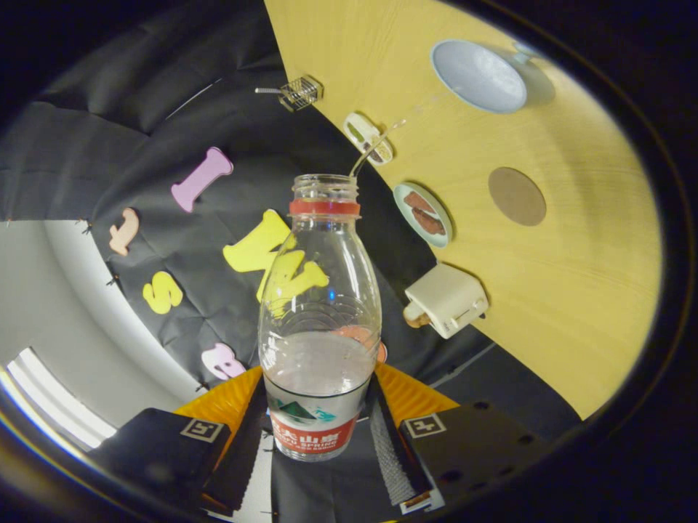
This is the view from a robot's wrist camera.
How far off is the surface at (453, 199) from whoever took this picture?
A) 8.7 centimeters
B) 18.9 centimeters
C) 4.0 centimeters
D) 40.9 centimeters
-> D
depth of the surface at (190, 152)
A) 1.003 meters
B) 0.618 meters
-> B
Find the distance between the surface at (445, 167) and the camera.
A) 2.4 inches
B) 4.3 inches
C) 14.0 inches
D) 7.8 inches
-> C
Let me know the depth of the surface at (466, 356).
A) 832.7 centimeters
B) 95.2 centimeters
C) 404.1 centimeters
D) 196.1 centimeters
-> B
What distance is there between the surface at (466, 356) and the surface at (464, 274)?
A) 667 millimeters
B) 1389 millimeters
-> A
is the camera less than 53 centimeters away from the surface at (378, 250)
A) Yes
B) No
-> B
